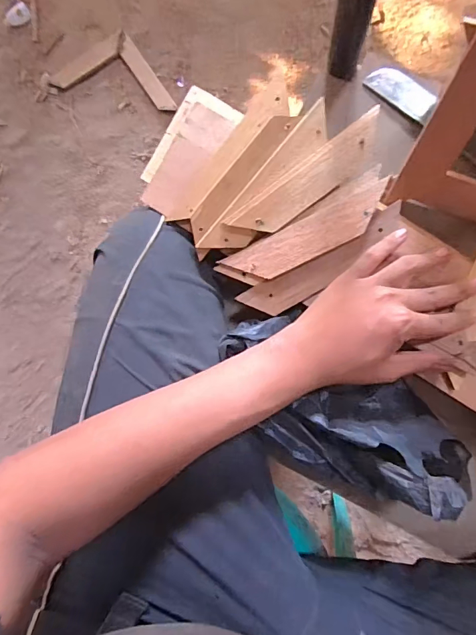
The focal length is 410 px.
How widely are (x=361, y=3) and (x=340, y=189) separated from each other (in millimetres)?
140

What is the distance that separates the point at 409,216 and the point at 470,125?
0.095 meters

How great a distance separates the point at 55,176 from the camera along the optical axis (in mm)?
897

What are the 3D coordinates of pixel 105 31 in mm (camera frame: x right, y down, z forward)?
(-272, -588, 832)

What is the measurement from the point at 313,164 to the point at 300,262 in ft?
0.291

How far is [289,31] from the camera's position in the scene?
81.6 centimetres

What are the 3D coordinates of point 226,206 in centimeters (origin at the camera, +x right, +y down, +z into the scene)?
(-1.1, -10.3, 37.7)

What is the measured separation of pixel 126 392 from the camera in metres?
0.351

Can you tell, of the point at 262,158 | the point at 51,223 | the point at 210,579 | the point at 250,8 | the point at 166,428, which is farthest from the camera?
the point at 51,223

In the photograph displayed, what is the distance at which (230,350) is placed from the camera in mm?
371

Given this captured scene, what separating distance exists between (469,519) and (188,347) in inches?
13.27

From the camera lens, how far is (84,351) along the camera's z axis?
372mm

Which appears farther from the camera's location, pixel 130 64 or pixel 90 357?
pixel 130 64

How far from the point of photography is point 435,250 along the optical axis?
36.4cm

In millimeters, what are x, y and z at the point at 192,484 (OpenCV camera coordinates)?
(-38, 140, 340)

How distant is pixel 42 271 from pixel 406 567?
0.886 m

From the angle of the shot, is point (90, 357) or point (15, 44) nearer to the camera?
point (90, 357)

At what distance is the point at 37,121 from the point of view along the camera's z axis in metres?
0.884

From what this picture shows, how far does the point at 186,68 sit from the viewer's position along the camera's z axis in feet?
2.723

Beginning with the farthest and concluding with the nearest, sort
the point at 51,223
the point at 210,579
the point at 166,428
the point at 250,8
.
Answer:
the point at 51,223
the point at 250,8
the point at 210,579
the point at 166,428

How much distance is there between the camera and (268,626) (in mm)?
320

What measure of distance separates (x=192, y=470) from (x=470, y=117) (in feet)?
1.214

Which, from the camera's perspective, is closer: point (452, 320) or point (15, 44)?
point (452, 320)
